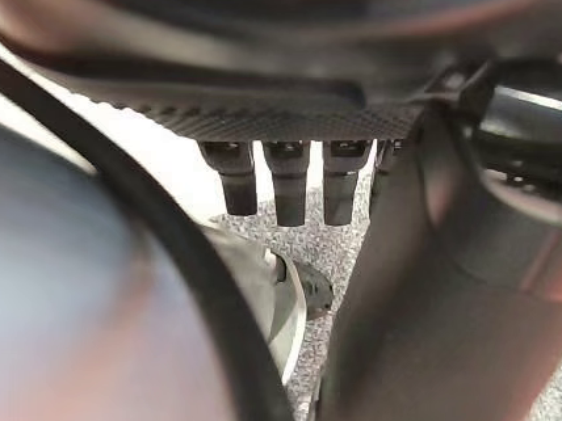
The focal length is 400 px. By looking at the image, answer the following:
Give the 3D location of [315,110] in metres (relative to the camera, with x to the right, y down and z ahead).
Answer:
(0.007, -0.018, 0.073)

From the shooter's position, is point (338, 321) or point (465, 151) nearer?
point (465, 151)

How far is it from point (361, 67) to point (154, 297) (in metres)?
0.06

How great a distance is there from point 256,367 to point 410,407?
1.66 inches

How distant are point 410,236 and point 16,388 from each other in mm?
71

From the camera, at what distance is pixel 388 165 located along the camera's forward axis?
11.0cm

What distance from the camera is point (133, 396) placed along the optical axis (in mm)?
85

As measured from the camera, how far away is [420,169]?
0.226 ft

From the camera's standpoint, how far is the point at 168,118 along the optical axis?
0.268 ft

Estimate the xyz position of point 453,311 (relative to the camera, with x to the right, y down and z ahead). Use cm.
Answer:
(3.1, 1.8, 6.7)

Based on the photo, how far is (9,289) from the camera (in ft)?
0.22

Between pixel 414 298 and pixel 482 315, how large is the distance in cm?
1.2

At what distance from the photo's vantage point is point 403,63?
2.35 inches

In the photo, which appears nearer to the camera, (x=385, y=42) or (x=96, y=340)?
(x=385, y=42)

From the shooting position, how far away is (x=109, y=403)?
8.1 centimetres

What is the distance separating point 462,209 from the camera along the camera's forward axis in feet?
0.20

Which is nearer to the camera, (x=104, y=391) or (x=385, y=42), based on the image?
(x=385, y=42)

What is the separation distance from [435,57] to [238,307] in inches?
1.91

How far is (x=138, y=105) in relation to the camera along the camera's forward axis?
7.6 cm

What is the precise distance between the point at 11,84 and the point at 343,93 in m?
0.06

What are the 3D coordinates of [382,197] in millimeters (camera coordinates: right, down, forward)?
(22, -3, 84)
